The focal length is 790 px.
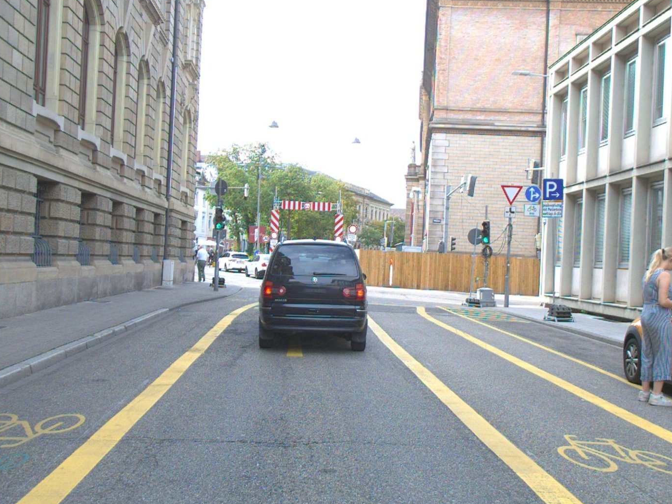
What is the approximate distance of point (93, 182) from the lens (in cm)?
2010

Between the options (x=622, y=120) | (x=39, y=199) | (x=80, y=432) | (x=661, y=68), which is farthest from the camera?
(x=622, y=120)

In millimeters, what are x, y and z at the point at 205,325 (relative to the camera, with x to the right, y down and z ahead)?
(-2729, 1465, 16422)

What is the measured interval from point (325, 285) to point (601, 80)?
57.3 ft

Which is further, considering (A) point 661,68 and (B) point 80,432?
(A) point 661,68

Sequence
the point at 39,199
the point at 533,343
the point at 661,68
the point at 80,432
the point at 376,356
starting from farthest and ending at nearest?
the point at 661,68 → the point at 39,199 → the point at 533,343 → the point at 376,356 → the point at 80,432

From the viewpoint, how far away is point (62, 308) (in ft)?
56.5

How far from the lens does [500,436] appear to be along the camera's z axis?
701 cm

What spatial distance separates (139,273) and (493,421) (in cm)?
2013

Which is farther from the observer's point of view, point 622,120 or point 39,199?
point 622,120

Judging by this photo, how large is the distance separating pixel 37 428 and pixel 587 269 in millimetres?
21862

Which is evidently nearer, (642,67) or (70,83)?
(70,83)

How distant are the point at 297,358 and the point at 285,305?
0.85m

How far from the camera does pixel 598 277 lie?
25.5 m

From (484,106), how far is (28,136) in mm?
38099

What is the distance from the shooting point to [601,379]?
11.2 metres

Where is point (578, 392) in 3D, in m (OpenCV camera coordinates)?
(2.97, 1.64, 9.80)

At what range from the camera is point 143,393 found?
27.7ft

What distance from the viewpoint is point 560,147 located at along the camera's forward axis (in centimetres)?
2983

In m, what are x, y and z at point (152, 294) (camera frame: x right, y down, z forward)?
(-5.72, 1.28, 24.42)

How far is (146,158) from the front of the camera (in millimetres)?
27476

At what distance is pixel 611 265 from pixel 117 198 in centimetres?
1471

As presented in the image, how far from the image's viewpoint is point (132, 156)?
81.4 ft
